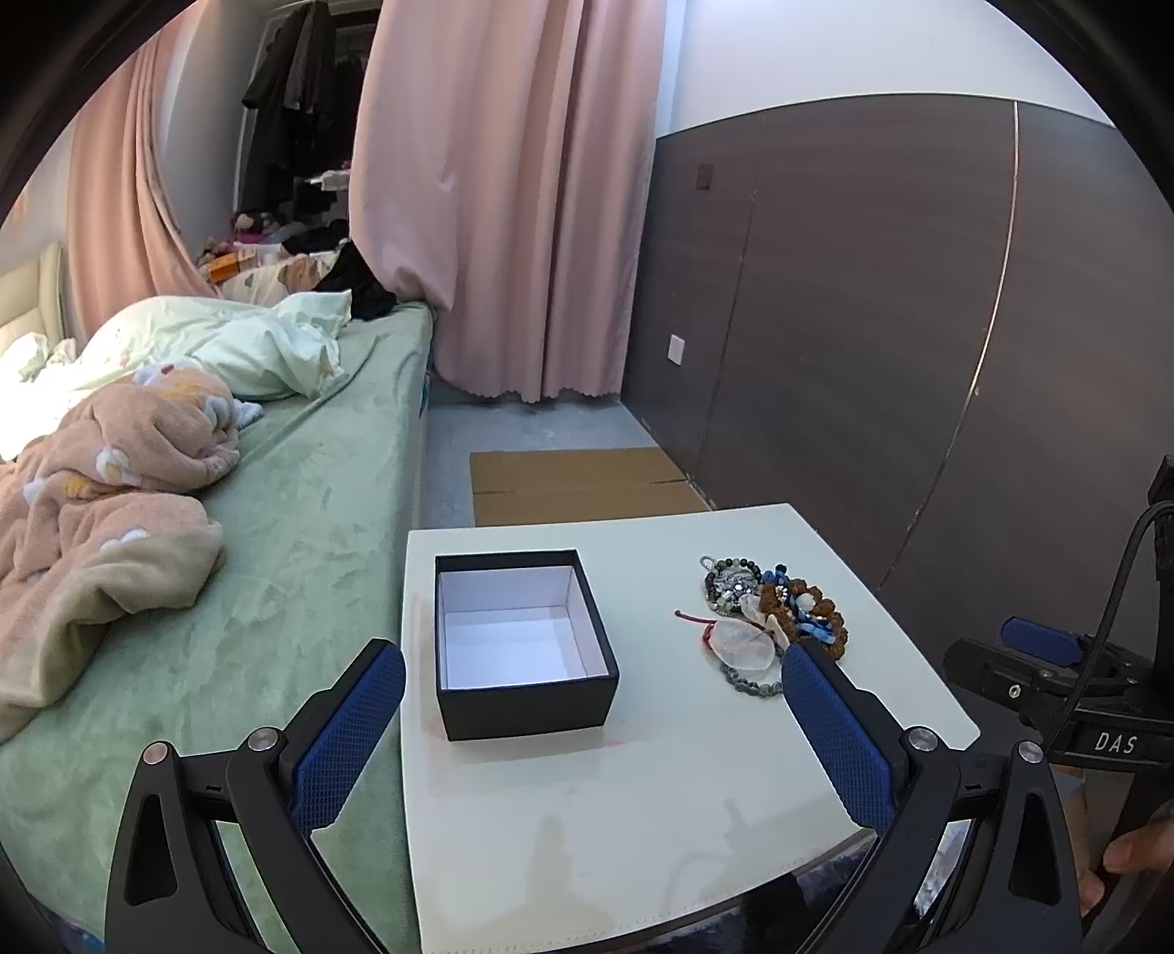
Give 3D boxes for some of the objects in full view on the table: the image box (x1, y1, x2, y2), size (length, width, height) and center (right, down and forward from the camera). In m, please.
- black open box: [435, 550, 619, 740]; [0.120, 0.110, 0.059]; [-0.047, 0.108, 0.279] m

